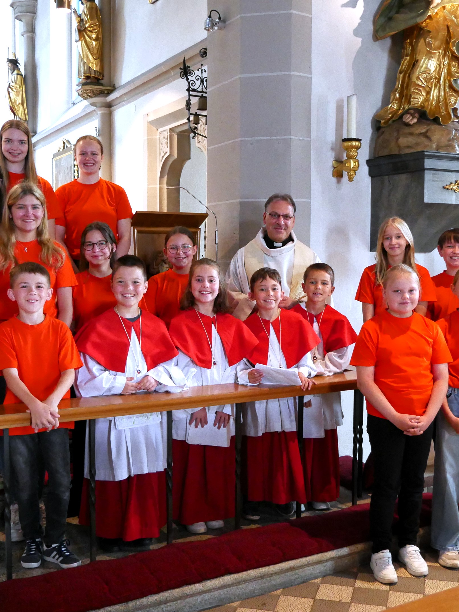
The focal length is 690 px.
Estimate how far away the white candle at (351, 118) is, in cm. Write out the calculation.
Edge pixels: (353, 94), (350, 138)
True size ≈ 30.0 cm
Size in pixels = √((353 - 350)² + (138 - 94)²) = 44 px
Depth = focal length · true size / size in pixels = 690 · 30.0 / 44 = 470.5 cm
